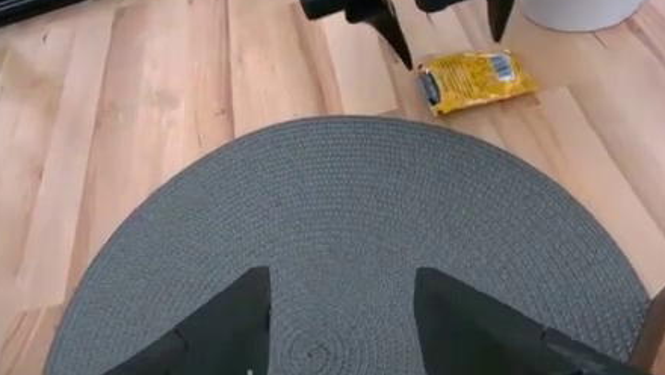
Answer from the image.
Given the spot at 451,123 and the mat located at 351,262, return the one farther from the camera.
The spot at 451,123
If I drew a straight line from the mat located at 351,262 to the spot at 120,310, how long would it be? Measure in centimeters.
~16.5 centimeters
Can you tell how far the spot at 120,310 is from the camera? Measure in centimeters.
~32.9 centimeters
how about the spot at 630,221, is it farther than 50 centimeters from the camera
No
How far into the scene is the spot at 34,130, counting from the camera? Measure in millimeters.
~464 millimeters
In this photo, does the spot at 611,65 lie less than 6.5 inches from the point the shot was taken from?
No
